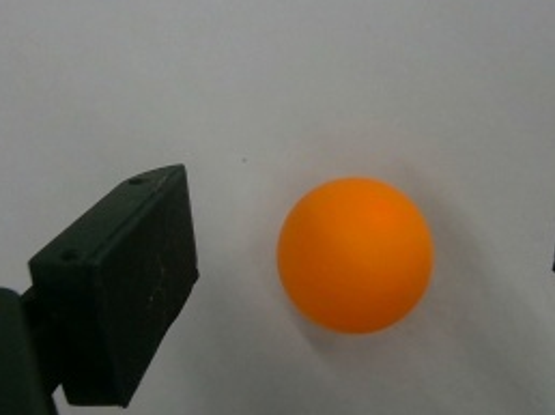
Input: Can you tell how far the orange ball at (356, 241) is from the camera? No need to be exact.
Output: 4 in.
Input: For a 0.78 in opening, is the orange ball at (356, 241) narrow enough?
Output: No.
